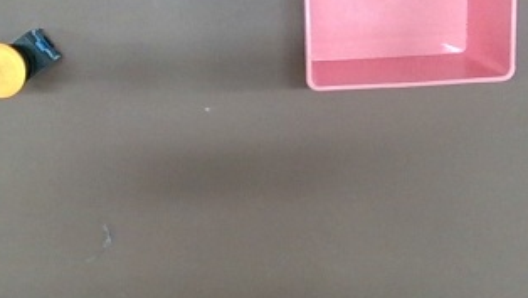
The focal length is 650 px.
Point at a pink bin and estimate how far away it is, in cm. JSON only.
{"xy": [411, 5], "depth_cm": 50.8}
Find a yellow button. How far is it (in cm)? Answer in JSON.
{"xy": [0, 71], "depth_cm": 44.9}
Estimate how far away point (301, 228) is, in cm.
55.0
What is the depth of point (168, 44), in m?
0.52
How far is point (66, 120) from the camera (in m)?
0.54
